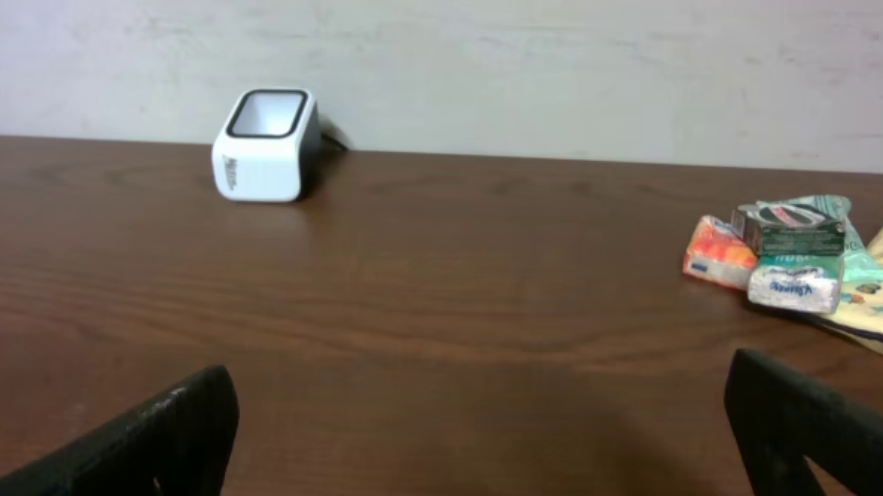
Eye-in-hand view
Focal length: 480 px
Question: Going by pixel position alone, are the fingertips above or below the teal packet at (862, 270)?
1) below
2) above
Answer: 1

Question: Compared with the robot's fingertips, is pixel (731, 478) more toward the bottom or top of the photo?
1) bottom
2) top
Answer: 1

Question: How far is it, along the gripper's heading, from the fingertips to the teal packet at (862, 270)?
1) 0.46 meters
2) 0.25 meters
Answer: 2

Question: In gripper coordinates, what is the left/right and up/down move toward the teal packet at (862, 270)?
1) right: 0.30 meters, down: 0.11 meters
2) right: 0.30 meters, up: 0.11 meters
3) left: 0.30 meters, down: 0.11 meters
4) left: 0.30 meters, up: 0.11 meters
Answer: 1

